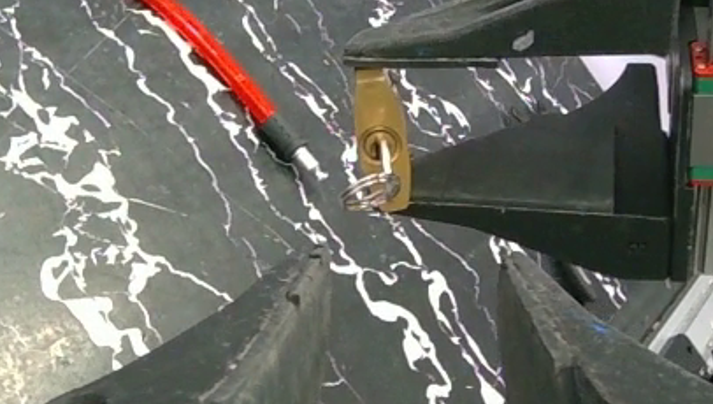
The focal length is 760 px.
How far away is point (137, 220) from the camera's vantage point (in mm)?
389

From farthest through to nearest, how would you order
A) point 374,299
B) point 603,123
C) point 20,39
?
point 374,299, point 20,39, point 603,123

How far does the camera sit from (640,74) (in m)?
0.248

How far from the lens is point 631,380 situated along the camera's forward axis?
0.265 feet

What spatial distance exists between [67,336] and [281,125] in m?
0.170

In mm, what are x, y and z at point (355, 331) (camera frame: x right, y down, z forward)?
(1, 72, 430)

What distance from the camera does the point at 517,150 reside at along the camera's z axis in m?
0.216

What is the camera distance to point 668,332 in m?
0.595

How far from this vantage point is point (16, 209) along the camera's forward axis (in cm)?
35.8

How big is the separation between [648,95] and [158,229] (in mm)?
253

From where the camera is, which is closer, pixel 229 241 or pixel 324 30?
pixel 229 241

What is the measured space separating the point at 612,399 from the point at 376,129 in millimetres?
119

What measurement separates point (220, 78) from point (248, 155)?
0.052 meters

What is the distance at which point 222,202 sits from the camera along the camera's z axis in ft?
1.378

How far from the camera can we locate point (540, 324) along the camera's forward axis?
0.100 m

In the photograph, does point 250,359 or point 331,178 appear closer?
point 250,359

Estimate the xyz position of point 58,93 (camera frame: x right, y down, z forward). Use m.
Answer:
(-0.149, -0.055, 0.395)

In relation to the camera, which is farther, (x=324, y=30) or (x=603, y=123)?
(x=324, y=30)

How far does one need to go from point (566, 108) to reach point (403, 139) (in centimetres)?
51.3

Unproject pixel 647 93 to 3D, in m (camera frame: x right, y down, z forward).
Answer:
(0.094, -0.035, 0.236)

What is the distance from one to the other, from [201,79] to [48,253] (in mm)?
141

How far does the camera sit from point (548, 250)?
198 millimetres

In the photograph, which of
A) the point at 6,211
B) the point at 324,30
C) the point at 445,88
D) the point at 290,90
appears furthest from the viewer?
the point at 445,88
